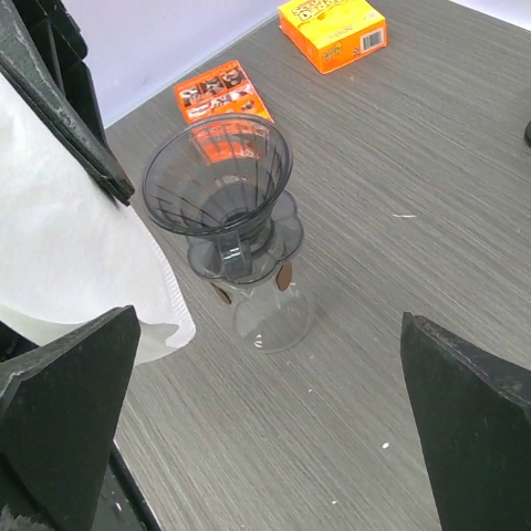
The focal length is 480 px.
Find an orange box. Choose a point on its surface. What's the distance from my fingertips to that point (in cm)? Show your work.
Where the fingertips would meet: pixel (264, 321), depth ≈ 14.9 cm
Orange box: pixel (335, 28), depth ≈ 65.5 cm
Ahead = object depth − fingertip depth = 65.5 − 14.9 = 50.6 cm
Right of the fingertips ≈ 8.7 cm
Down from the fingertips ≈ -34.5 cm
Straight-line distance = √(ahead² + right² + down²) = √(50.6² + 8.7² + (-34.5)²) = 61.9 cm
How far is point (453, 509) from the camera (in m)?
0.106
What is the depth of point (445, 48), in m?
0.648
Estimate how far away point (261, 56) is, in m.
0.725
